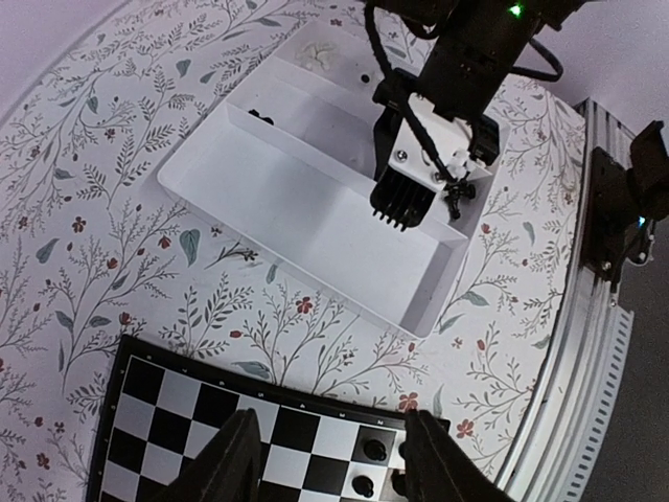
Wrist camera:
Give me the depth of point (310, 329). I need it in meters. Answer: Roughly 0.291 meters.
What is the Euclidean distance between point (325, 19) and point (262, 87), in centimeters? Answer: It's about 16.0 centimeters.
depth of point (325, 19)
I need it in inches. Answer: Somewhere near 16.4 inches.
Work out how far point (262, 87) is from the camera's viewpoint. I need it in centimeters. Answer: Depth: 35.8 centimeters.
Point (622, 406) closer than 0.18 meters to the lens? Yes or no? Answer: no
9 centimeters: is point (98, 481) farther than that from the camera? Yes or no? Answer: yes
